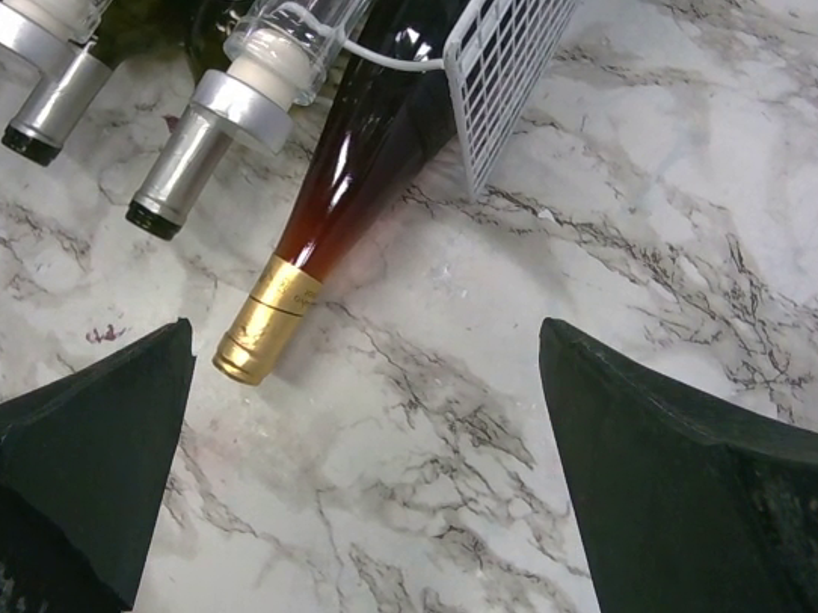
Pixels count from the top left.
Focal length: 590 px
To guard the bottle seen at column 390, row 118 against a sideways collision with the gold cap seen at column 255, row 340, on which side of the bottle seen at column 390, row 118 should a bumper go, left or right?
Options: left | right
left
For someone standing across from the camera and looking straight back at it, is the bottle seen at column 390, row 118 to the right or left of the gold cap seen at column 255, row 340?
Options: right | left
left
